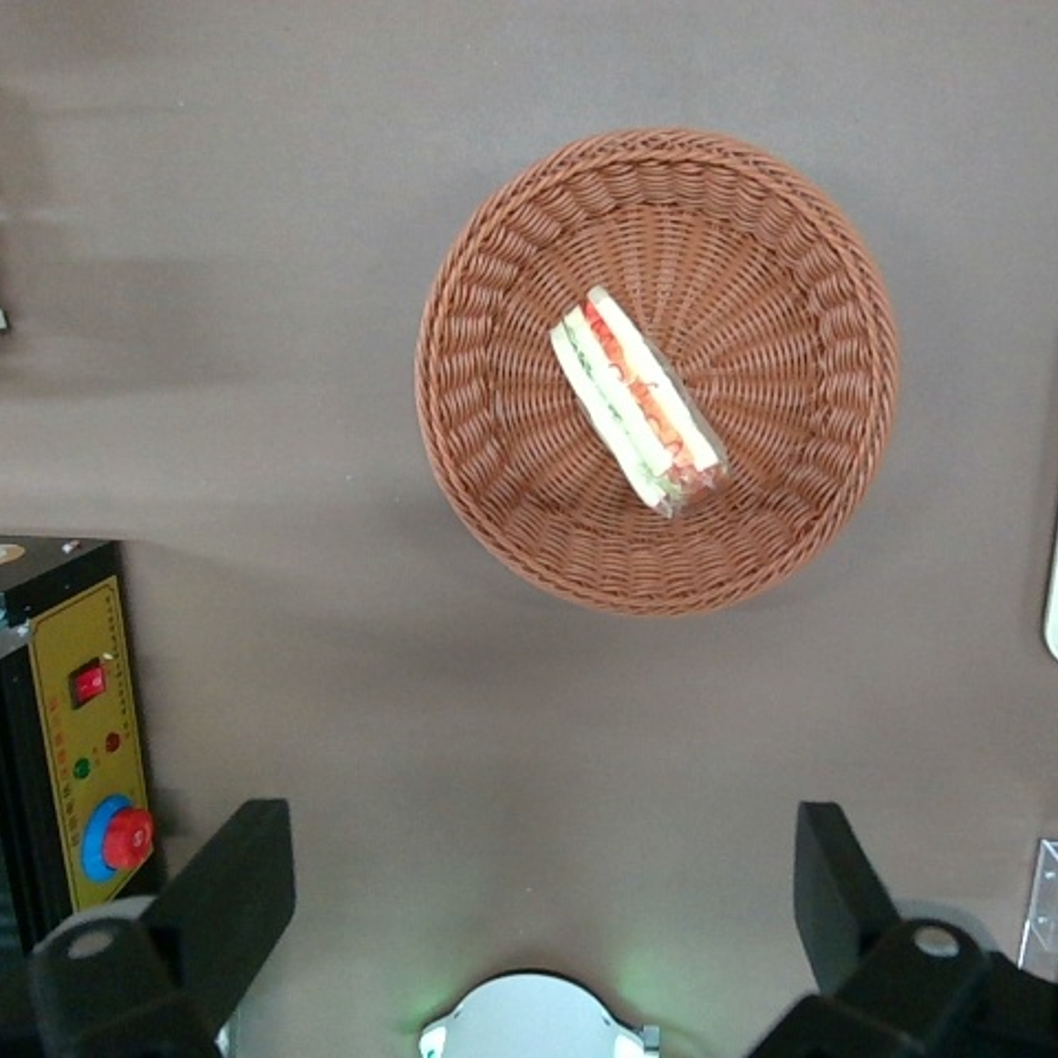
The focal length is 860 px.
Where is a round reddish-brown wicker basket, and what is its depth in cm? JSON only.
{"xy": [785, 329], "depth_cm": 54.7}
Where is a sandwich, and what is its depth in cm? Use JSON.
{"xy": [635, 400], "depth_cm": 48.3}
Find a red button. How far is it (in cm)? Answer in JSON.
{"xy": [128, 838], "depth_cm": 63.4}
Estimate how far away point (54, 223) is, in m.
0.556
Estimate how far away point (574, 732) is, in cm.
64.7
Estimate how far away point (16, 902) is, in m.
0.566
